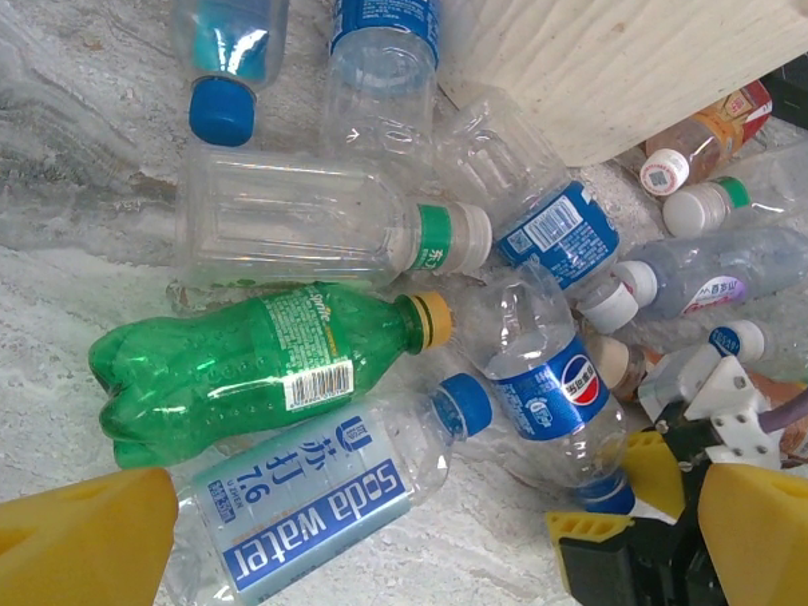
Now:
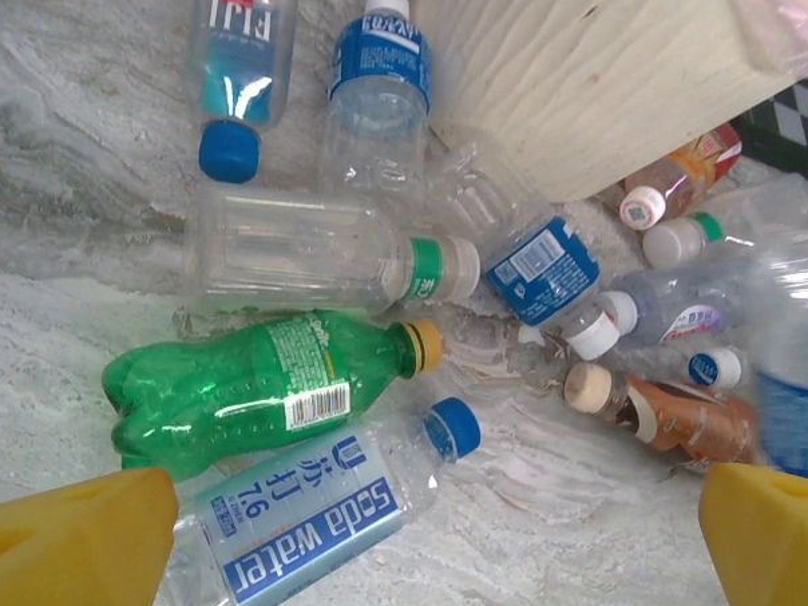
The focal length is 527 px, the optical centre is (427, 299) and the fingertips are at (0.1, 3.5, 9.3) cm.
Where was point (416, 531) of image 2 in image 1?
[424, 511]
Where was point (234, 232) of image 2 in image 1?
[229, 199]
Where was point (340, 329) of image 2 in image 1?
[342, 303]
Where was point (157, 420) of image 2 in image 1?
[148, 402]
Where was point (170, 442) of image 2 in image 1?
[163, 424]
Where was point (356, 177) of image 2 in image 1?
[359, 139]
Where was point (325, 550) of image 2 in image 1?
[329, 535]
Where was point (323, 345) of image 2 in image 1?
[324, 321]
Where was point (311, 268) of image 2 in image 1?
[311, 237]
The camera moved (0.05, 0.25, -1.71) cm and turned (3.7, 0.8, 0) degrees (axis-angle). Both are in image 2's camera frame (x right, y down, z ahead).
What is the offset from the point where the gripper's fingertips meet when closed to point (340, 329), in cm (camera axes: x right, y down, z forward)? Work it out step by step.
Match in image 1: (342, 303)
Lens distortion: small
With the camera's turn undone = (342, 303) rotated by (-3.7, -0.8, 0) degrees = (334, 337)
Parallax in y = 337 − 329 = 8 px, too small to triangulate
Depth ≈ 26.0 cm
Right of the camera = (x − centre x) × depth ÷ focal length = (340 − 427) × 26.0 ÷ 527 = -4.3 cm
Down from the camera = (y − centre y) × depth ÷ focal length = (329 − 299) × 26.0 ÷ 527 = 1.5 cm
From the fingertips = (right, down, depth) − fingertips = (-4.3, 1.5, 26.0) − (0.1, 3.5, 9.3) = (-4.4, -2.0, 16.7) cm
Would the fingertips close on that exact spot? no
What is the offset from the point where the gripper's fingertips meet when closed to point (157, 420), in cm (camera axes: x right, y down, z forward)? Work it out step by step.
Match in image 1: (148, 402)
Lens distortion: small
With the camera's turn undone = (148, 402) rotated by (-3.7, -0.8, 0) degrees = (134, 439)
Parallax in x = 134 − 157 = -23 px
Pixels from centre = 134 − 427 = -293 px
Depth = (focal length × move right − pixels from centre × move ahead) ÷ parallax = (527 × 0.05 − (-293) × (-1.71)) ÷ (-23) = (26.35 − 501.03) ÷ (-23) = -474.68 ÷ (-23) = 20.6 cm
Right of the camera = (x − centre x) × depth ÷ focal length = (157 − 427) × 20.6 ÷ 527 = -10.6 cm
Down from the camera = (y − centre y) × depth ÷ focal length = (420 − 299) × 20.6 ÷ 527 = 4.7 cm
From the fingertips = (right, down, depth) − fingertips = (-10.6, 4.7, 20.6) − (0.1, 3.5, 9.3) = (-10.7, 1.2, 11.3) cm
Would the fingertips close on that exact spot? no
